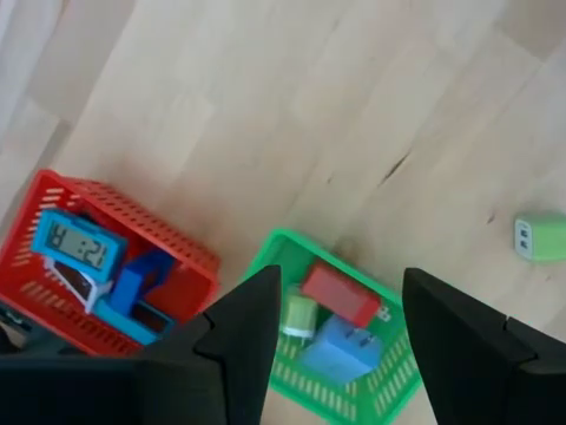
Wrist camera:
distance from camera to the blue clock seen at (78,246) (cm)? A rough figure will do. 28
How much left-right adjustment before the fingers are lined up with the blue clock seen at (78,246) (cm)? A rough figure will do. Positive means right. -18
